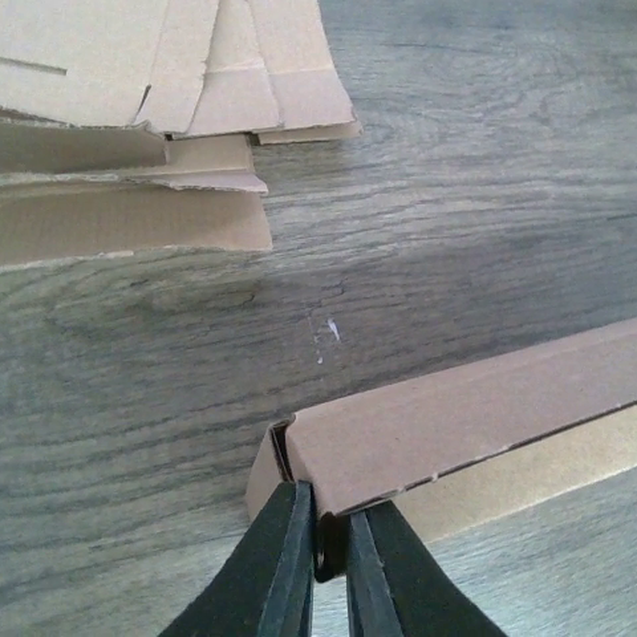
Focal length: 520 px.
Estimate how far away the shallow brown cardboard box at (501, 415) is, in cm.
11.1
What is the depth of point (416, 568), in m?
0.061
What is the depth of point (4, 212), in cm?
21.7
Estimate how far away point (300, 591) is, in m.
0.073
